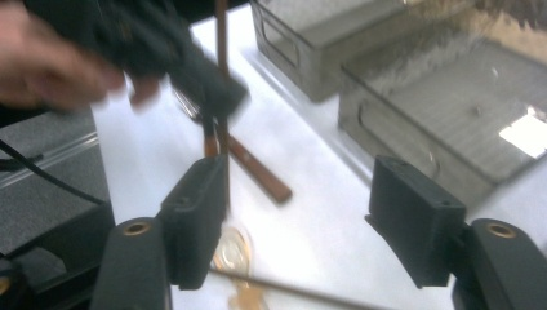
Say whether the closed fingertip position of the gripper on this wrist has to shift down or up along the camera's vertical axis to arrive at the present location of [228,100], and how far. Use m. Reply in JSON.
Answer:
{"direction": "up", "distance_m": 0.038}

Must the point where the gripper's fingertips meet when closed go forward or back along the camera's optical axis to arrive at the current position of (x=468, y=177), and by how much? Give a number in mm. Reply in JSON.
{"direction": "forward", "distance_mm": 68}

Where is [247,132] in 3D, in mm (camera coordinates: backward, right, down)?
(-318, -29, -26)

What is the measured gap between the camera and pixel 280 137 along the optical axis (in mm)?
308

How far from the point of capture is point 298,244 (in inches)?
9.24

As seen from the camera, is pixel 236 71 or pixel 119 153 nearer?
pixel 119 153

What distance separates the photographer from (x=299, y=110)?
1.082 ft

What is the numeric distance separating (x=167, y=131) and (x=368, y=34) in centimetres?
24.9

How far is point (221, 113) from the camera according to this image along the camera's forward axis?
16.6 centimetres

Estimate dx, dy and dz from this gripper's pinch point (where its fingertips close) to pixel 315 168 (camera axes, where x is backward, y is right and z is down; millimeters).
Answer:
(-167, 33, 7)

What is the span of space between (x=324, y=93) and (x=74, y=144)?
52.11 inches

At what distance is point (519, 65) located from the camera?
1.083 ft

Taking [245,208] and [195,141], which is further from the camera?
[195,141]

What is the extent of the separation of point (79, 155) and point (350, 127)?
129.4cm

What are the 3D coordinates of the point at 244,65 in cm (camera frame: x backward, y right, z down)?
(-39.5, -4.0, -12.7)

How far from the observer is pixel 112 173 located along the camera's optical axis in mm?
303

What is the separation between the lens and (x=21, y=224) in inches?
40.53

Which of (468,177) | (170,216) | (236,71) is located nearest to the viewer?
(170,216)

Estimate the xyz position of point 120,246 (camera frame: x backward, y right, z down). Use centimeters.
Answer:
(-6.3, -3.4, 2.0)

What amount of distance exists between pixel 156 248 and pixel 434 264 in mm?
65

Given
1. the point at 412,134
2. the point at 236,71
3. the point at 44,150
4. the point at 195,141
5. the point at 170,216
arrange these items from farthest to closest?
the point at 44,150
the point at 236,71
the point at 195,141
the point at 412,134
the point at 170,216

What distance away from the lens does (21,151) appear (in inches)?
49.26

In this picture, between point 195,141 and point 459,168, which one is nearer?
point 459,168

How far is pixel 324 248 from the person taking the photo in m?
0.230

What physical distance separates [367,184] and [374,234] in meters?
0.049

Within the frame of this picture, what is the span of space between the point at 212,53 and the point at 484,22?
0.356 metres

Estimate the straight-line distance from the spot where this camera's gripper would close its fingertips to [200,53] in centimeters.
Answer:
10.8
